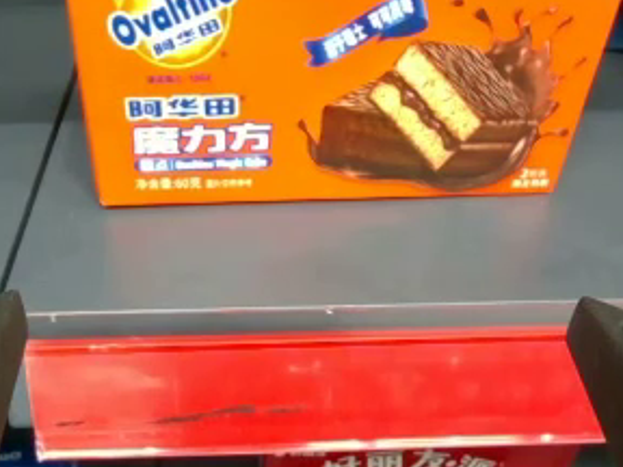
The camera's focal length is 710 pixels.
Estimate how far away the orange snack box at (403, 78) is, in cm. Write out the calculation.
Physical size ≈ 18.5 cm
Edges: (78, 78), (593, 78)
Size in the image = 593 - 78 = 515 px
Depth = focal length · physical size / size in the image = 710 · 18.5 / 515 = 25.5 cm
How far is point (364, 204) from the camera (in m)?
0.283
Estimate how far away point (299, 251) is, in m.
0.261
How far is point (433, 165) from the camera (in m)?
0.277
